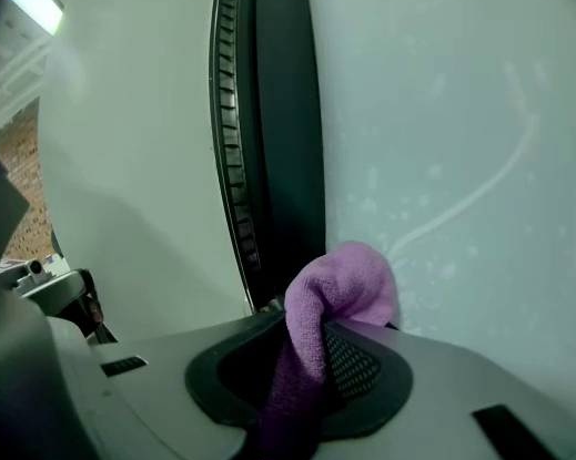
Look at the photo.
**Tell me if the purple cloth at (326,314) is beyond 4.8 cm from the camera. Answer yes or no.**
Yes.

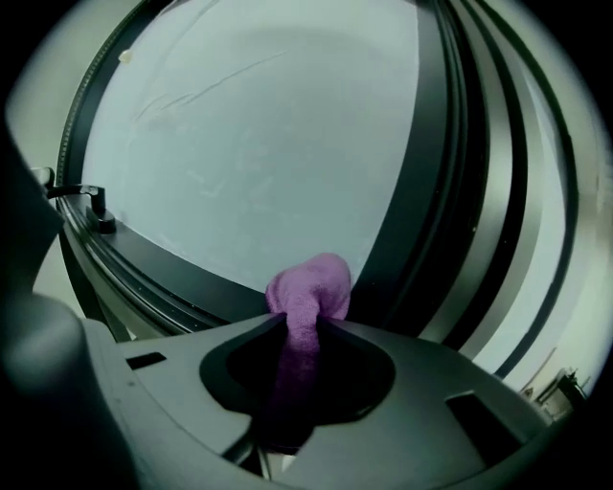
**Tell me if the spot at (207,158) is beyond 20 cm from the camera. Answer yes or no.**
No.

